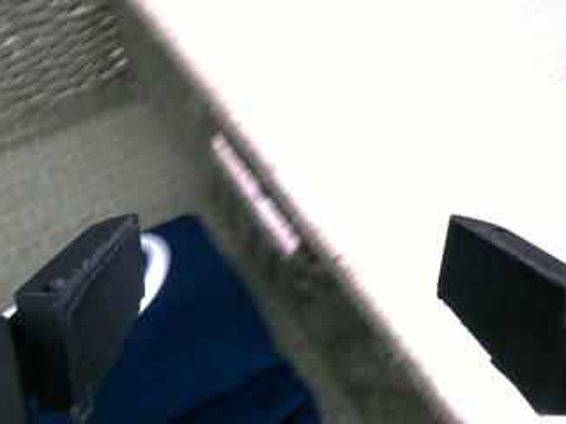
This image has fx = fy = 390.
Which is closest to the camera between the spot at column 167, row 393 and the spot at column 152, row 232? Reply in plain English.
The closer one is the spot at column 167, row 393.
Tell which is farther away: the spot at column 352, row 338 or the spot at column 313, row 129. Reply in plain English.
The spot at column 313, row 129 is the farther one.
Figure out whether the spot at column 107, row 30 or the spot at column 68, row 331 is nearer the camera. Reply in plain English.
The spot at column 68, row 331, I think.
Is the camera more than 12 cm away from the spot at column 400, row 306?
yes
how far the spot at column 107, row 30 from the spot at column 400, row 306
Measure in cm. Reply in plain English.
Close to 28.2 cm.
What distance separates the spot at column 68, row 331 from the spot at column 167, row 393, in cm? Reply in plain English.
It comes to 18.7 cm.
